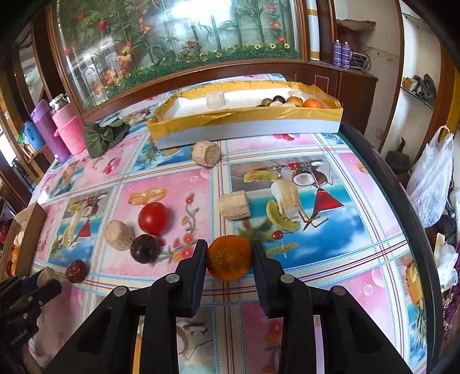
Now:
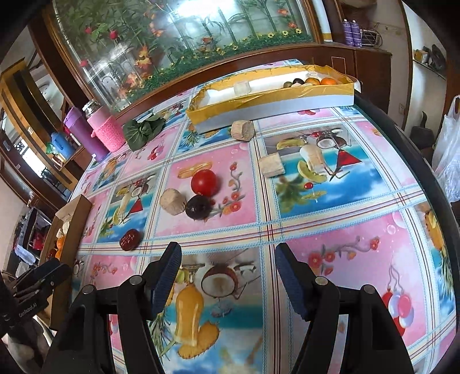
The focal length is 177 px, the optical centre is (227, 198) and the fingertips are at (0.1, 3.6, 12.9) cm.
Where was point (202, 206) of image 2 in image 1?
[148, 250]
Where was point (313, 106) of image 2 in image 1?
[292, 130]
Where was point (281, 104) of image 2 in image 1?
[256, 125]
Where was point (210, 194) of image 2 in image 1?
[159, 233]
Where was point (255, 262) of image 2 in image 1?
[207, 324]
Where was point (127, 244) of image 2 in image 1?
[73, 276]
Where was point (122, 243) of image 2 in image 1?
[68, 274]
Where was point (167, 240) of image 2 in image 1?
[112, 279]
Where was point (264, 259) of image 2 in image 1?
[217, 322]
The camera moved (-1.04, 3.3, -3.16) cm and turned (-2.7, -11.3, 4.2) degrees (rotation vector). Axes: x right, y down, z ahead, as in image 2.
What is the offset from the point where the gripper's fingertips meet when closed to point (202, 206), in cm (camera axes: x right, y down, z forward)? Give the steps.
Same point in image 1: (148, 250)
Lens distortion: too large to triangulate
Depth ≈ 17.9 cm
Right of the camera = (x - centre x) · depth / focal length = (202 - 227) · 17.9 / 177 = -2.5 cm
Down from the camera = (y - centre y) · depth / focal length = (206 - 198) · 17.9 / 177 = 0.8 cm
From the fingertips = (right, down, depth) - fingertips = (-2.5, 0.8, 17.9) - (0.1, 3.6, 12.9) = (-2.6, -2.8, 5.0) cm
Between the fingers? no
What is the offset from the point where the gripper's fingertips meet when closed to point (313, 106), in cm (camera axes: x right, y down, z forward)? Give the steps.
Same point in image 1: (292, 130)
Lens distortion: too large to triangulate
Depth ≈ 23.3 cm
Right of the camera ≈ 13.9 cm
Down from the camera ≈ -14.8 cm
From the fingertips = (right, down, depth) - fingertips = (13.9, -14.8, 23.3) - (0.1, 3.6, 12.9) = (13.8, -18.4, 10.4) cm
Between the fingers? no
